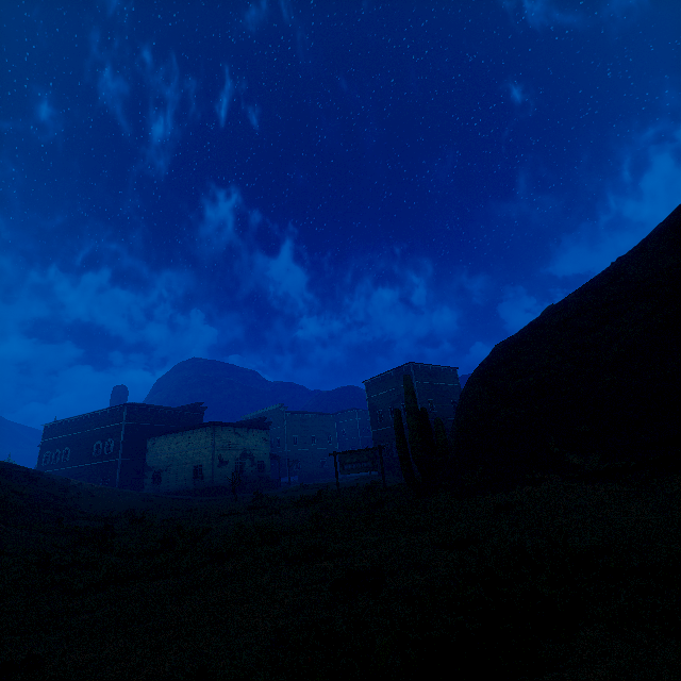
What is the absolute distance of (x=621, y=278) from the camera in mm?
11867

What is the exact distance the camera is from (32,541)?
9.36 meters

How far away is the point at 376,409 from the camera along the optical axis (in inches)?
1601

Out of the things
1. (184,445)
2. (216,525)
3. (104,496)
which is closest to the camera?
(216,525)

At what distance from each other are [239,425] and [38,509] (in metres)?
26.1

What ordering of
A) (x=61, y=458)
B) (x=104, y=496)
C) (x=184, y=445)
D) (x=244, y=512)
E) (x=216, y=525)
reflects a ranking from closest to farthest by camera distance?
(x=216, y=525), (x=244, y=512), (x=104, y=496), (x=184, y=445), (x=61, y=458)

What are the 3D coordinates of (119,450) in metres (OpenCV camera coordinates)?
(-24.86, 12.40, 38.34)

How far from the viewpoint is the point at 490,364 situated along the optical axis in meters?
14.1

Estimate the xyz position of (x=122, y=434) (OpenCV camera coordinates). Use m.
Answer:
(-24.88, 10.77, 38.94)

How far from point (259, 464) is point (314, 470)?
1723 cm

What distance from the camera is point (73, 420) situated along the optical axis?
43281 millimetres

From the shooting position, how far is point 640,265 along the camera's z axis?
11.6 meters

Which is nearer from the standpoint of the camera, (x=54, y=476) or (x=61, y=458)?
(x=54, y=476)

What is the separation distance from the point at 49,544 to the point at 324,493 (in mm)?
12620

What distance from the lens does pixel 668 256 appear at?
425 inches

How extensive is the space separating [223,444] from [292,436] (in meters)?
21.2

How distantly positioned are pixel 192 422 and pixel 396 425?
43676 millimetres

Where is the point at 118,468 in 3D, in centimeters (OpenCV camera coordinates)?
(-2452, 1417, 3762)

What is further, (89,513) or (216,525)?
(89,513)

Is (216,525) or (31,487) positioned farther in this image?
(31,487)

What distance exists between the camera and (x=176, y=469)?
3697 cm

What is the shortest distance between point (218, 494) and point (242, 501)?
628 inches

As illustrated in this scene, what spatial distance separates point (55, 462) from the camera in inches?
1686
